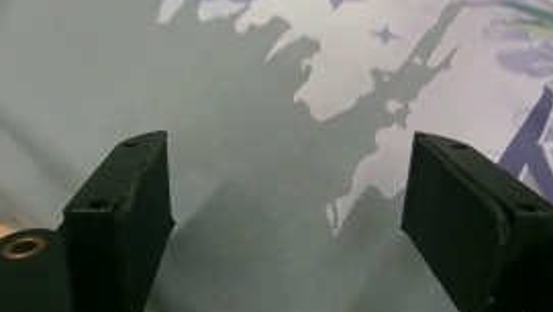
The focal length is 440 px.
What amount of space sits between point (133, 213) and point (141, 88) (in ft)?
0.217

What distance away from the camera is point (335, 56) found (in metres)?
0.138

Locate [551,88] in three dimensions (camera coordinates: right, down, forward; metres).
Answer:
(0.081, -0.020, 0.134)

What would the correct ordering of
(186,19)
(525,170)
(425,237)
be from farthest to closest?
(186,19) → (525,170) → (425,237)

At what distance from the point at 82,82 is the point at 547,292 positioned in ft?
0.411

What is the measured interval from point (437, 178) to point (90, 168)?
88 mm

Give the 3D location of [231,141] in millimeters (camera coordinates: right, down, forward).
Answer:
(-13, -4, 124)

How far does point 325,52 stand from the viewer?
0.456 feet

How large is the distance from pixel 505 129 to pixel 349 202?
0.050m

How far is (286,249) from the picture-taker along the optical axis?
110 millimetres

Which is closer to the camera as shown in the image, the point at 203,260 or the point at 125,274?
the point at 125,274

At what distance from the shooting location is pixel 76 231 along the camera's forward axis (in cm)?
6.8

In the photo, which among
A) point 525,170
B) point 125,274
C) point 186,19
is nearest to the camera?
point 125,274

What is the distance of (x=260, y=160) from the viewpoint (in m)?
0.122

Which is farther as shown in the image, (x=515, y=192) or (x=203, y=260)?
(x=203, y=260)

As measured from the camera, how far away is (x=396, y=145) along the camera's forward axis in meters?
0.124

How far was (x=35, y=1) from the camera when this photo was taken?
0.470ft

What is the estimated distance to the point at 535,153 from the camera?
0.409ft

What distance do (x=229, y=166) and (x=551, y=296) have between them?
0.077m

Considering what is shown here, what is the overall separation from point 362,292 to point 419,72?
69mm

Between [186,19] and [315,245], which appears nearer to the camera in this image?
[315,245]

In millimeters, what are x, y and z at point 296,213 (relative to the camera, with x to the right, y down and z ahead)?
(5, 15, 115)

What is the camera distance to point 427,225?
0.093 m
